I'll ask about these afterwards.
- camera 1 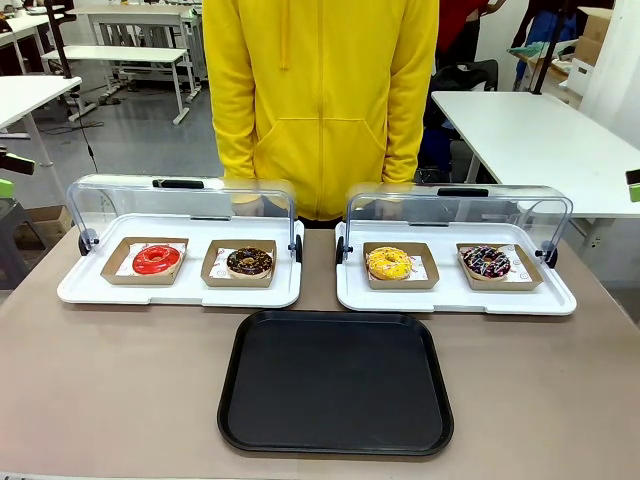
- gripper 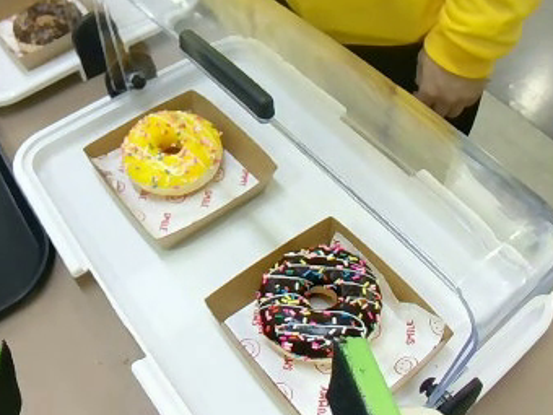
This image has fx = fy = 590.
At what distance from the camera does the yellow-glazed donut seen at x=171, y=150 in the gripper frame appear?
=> Estimated at 22.2 in.
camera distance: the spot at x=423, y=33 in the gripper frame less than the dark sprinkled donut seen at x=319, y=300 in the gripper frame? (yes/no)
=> No
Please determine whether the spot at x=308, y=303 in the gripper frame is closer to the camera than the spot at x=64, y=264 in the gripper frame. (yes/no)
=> Yes
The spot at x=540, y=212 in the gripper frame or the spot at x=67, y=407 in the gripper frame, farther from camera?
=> The spot at x=67, y=407 in the gripper frame, it's more distant.
